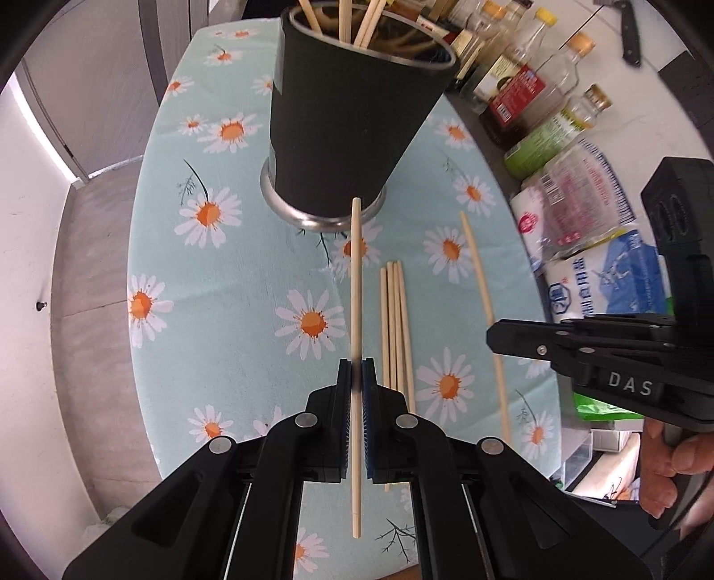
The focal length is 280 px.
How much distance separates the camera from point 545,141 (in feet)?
0.866

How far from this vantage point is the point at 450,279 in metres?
0.261

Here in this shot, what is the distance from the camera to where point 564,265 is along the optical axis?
26.9 cm

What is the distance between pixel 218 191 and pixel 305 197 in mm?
91

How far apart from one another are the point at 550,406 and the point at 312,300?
1.026 feet

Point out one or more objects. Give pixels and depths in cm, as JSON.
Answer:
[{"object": "matte black holder", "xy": [343, 125], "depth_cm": 13.0}, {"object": "chopsticks", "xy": [395, 321], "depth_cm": 23.3}, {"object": "pale mint tablecloth", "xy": [250, 277], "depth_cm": 21.0}]

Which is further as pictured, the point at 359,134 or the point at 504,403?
the point at 504,403

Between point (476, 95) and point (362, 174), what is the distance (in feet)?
1.147

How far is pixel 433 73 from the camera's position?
0.098 m

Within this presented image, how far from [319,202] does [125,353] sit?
8.31 inches

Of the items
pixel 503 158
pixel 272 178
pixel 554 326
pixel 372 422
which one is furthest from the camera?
pixel 503 158

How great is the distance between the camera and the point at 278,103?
133mm

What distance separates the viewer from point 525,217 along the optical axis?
0.295 meters

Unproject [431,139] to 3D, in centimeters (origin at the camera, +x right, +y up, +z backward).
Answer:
(9.5, 20.7, -30.8)

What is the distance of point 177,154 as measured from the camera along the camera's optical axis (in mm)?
213

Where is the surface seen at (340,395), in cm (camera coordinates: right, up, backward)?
(-0.7, -3.5, -9.5)

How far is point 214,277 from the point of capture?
202 mm

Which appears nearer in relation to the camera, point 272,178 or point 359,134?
point 359,134
